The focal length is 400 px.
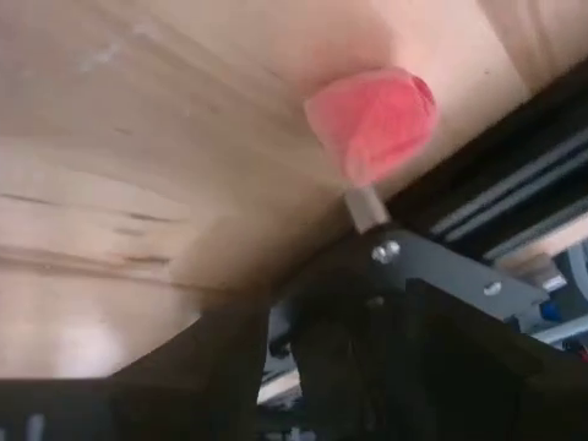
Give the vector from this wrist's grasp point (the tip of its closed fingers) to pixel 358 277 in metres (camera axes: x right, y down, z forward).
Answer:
(0.011, 0.002, 0.038)

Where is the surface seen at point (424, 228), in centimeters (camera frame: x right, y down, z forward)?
(4.9, 0.3, 14.7)

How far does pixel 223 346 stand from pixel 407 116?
0.220 ft

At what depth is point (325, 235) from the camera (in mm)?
167

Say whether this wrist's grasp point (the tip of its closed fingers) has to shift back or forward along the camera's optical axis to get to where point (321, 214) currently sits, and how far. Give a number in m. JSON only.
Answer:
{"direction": "forward", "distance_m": 0.045}

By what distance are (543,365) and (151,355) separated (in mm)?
61

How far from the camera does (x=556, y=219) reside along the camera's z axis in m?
0.17

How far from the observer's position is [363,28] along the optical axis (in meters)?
0.09

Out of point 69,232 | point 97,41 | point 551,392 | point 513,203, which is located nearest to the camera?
point 551,392

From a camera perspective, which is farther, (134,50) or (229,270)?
(229,270)

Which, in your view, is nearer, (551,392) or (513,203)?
(551,392)

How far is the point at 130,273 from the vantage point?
15.0 cm

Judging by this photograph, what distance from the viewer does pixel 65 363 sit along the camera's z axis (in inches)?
7.87

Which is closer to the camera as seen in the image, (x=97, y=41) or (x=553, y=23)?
(x=97, y=41)

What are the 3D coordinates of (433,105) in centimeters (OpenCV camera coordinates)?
(3.5, -2.9, 9.9)

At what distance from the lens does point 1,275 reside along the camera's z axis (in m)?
0.13

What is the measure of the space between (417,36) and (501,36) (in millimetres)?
27

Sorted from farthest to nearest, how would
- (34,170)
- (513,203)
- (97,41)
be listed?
(513,203), (34,170), (97,41)

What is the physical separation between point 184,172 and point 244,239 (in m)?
0.04

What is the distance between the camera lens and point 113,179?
110mm

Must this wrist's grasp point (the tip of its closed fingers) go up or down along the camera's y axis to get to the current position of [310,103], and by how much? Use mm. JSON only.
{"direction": "up", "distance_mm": 50}

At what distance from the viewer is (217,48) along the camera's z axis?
8.7cm

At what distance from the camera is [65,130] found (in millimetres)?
94

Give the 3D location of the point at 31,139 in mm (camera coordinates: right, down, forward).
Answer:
(-61, -19, 93)

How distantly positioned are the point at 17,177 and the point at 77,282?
0.186ft

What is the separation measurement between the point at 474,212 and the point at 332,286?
0.198ft

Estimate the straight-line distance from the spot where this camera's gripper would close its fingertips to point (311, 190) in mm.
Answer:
43
